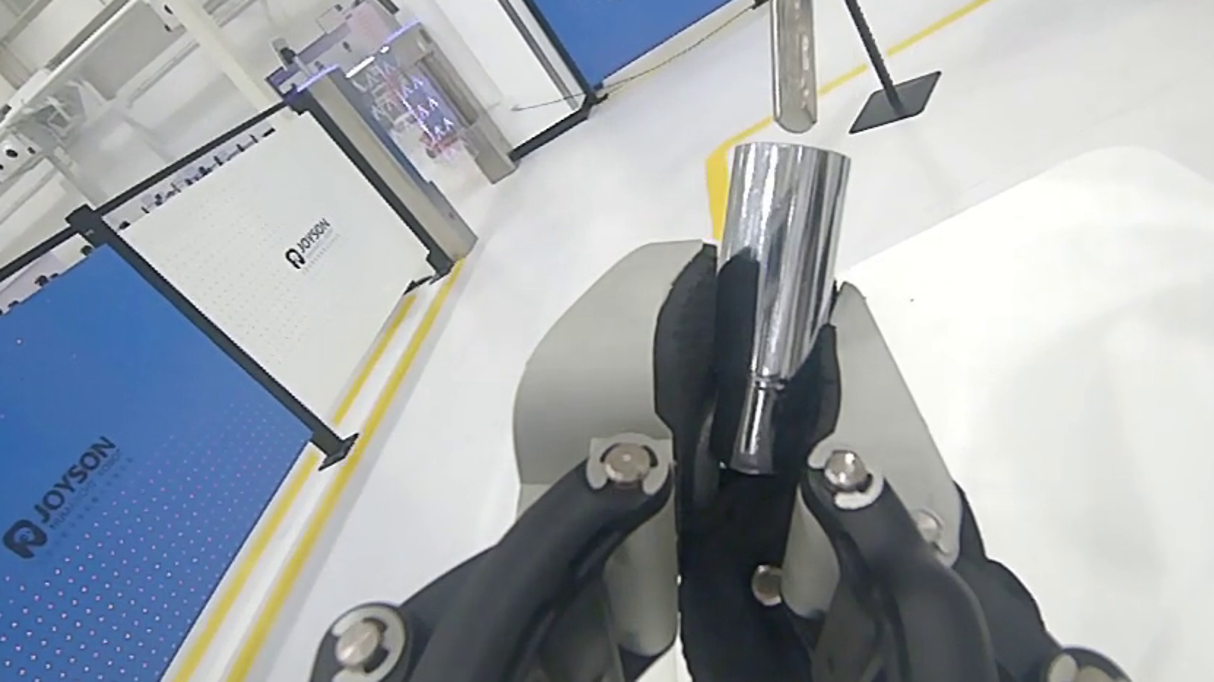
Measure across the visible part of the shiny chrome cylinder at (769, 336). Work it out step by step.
Actual size ≈ 5.1 cm
Edges: (755, 473), (791, 145)
Apparent size = √((791 - 755)² + (473 - 145)²) = 330 px
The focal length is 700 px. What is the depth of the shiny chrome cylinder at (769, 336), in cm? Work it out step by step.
Distance = focal length · actual size / apparent size = 700 · 5.1 / 330 = 10.8 cm
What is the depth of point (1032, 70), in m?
2.169
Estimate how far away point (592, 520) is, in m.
0.082
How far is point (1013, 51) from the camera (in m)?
2.339
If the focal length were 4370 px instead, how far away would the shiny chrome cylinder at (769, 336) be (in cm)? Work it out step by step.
Distance = focal length · actual size / apparent size = 4370 · 5.1 / 330 = 67.5 cm
